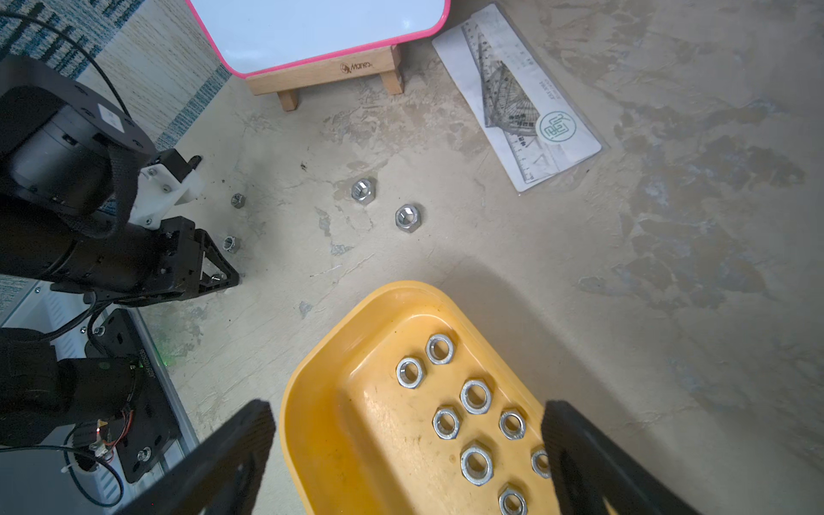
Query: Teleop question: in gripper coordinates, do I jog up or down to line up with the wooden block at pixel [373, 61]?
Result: Up.
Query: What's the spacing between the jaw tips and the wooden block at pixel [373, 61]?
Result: Approximately 32.5cm.
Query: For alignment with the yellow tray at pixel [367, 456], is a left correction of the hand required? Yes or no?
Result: Yes.
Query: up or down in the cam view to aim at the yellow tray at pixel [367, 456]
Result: Down.
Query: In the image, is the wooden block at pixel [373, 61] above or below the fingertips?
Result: Above.
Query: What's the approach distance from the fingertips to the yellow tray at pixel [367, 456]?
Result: Approximately 9.1cm.
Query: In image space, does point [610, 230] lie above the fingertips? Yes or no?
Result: Yes.
